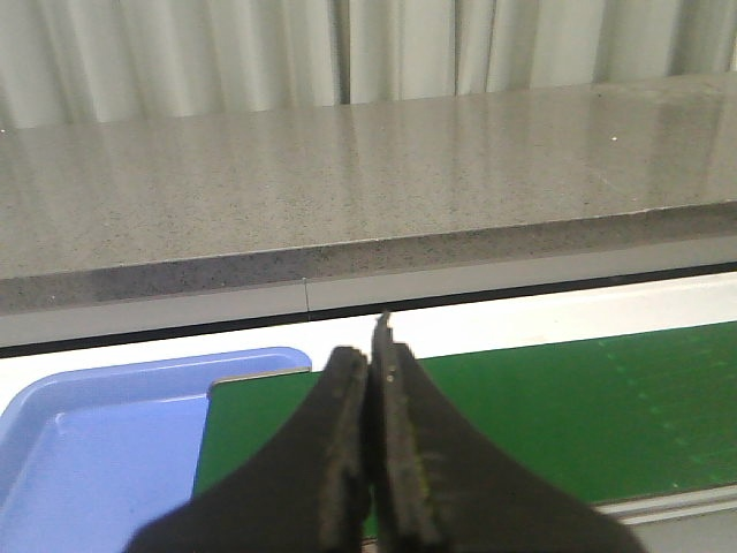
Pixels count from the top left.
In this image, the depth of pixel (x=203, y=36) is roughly 1146 mm.
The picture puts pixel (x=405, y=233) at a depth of 616 mm.
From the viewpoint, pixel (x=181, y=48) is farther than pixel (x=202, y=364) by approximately 595 mm.
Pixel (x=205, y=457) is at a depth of 380 mm.
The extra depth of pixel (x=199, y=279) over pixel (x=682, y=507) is 255 mm.
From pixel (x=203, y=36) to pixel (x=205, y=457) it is 982 mm.
